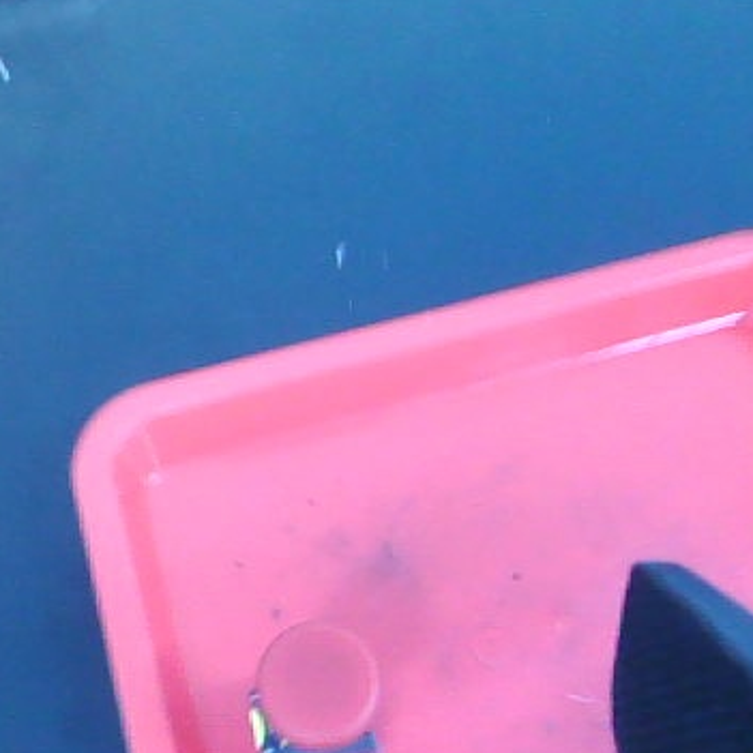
Tell me the along-axis distance from the gripper's tips to the tray at [445, 483]. Give it in inches. A rough figure will do. Number only.
11
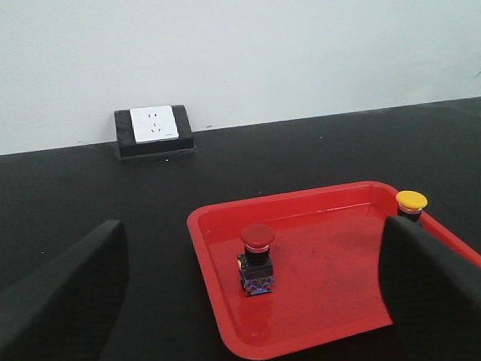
Tell me the along-axis distance from the gripper's tips to the tray at [324, 299]. Give it in inches. A rough figure will do. Number only.
11
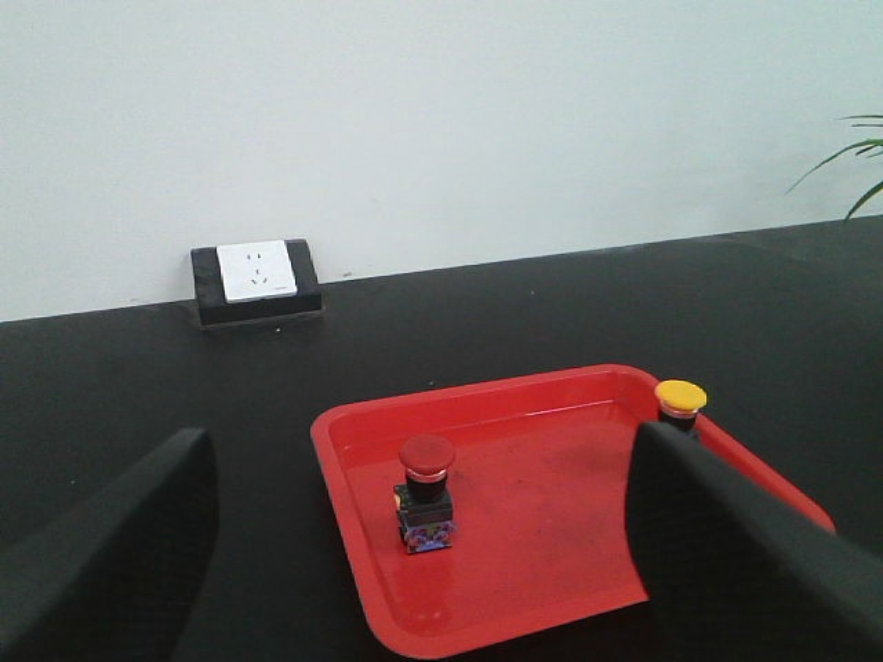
Tell me the along-axis distance from the gripper's tips to the tray at [538, 559]. Give it in inches. A rough figure will do. Number only.
11
